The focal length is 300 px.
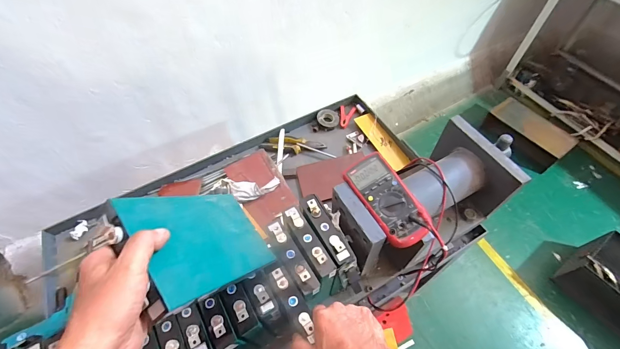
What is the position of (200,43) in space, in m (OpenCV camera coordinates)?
(-0.387, -0.461, 1.062)

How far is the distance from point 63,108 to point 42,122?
0.107 m

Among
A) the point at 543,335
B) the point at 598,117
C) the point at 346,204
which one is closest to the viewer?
the point at 346,204

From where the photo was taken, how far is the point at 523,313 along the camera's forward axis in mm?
1322

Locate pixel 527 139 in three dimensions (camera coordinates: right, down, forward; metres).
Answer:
(1.184, -0.189, 1.635)

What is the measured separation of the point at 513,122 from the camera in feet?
5.427

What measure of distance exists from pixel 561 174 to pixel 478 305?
0.905m

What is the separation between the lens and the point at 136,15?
0.931 metres

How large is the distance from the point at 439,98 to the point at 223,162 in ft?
4.998

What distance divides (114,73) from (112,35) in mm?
136

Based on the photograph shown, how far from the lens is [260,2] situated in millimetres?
1061

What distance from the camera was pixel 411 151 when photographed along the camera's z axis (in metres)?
0.935

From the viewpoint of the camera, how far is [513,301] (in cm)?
135.2

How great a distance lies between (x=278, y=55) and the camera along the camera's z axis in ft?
4.084

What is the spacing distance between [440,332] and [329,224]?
1095 mm

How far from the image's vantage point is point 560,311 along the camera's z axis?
132.3cm

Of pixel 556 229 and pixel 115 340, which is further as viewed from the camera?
pixel 556 229

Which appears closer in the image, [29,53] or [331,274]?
[331,274]

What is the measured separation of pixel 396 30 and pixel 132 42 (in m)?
1.177

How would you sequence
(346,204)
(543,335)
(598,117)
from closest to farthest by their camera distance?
1. (346,204)
2. (543,335)
3. (598,117)

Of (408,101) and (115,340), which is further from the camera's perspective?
(408,101)

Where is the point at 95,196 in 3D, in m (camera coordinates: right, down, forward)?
(-1.036, 0.105, 1.454)

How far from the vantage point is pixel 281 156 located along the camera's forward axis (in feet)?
3.088
